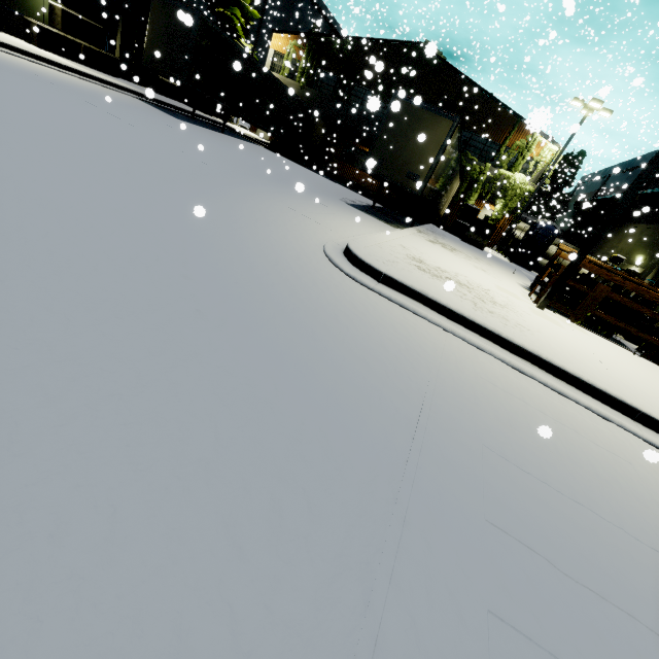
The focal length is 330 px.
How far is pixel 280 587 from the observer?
1427 millimetres

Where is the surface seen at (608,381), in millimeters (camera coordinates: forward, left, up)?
(5363, -4534, -846)

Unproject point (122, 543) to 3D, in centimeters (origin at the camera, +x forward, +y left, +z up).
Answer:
(134, 84, -87)

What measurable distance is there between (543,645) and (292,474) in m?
1.50

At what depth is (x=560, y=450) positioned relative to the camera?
11.1ft

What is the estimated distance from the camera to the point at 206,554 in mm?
1422

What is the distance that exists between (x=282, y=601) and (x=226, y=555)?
0.31 meters

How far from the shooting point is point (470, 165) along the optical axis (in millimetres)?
24516

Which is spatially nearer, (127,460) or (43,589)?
(43,589)

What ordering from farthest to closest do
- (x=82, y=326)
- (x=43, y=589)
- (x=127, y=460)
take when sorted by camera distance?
(x=82, y=326), (x=127, y=460), (x=43, y=589)

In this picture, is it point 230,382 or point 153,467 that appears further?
point 230,382

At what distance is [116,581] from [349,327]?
2.96m

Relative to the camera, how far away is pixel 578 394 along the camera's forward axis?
482cm

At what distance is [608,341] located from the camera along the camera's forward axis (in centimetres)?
884

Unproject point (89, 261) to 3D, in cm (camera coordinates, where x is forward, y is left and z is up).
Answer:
(292, 213, 61)

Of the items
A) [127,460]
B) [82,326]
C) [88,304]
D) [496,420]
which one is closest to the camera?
[127,460]

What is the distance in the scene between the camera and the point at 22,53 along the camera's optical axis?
40.2 feet

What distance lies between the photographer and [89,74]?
14.4 meters

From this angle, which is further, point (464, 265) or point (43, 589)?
point (464, 265)

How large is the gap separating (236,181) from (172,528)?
865 centimetres

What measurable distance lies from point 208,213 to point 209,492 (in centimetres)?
480

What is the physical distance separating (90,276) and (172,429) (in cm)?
173

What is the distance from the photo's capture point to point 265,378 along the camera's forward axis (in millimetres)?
2510
